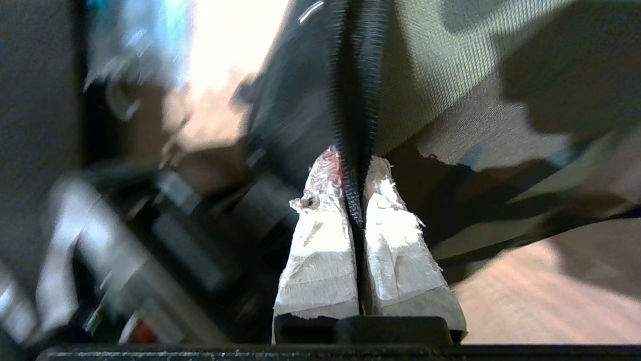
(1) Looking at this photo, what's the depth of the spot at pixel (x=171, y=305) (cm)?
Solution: 27.0 centimeters
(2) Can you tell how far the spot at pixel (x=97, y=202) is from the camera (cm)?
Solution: 29.8 centimeters
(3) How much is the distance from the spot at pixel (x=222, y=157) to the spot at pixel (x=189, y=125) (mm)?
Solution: 116 millimeters
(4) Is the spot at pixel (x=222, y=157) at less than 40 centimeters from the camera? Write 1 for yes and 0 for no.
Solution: 0
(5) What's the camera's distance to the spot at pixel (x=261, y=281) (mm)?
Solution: 312 millimeters
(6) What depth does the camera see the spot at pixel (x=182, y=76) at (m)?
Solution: 0.544 meters
